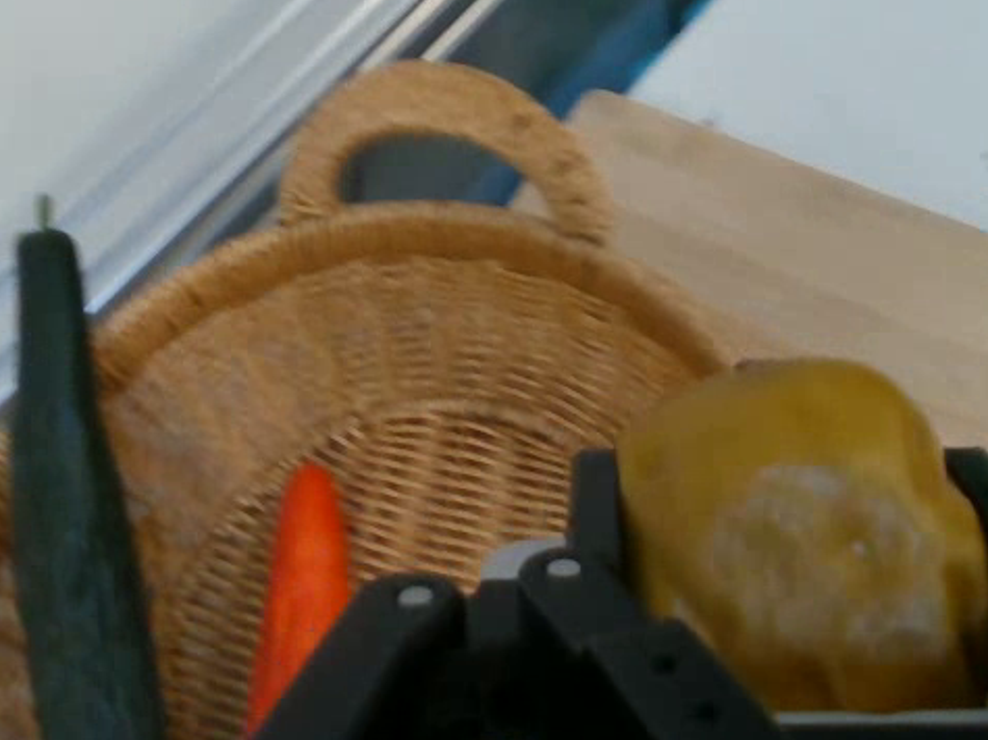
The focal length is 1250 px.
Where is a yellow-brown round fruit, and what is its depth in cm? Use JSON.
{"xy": [799, 526], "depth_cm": 14.5}
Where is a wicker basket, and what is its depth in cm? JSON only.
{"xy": [437, 350], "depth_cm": 44.2}
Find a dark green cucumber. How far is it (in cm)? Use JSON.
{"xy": [73, 553], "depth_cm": 35.3}
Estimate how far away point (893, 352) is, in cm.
44.0
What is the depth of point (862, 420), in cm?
15.5
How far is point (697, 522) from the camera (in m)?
0.149
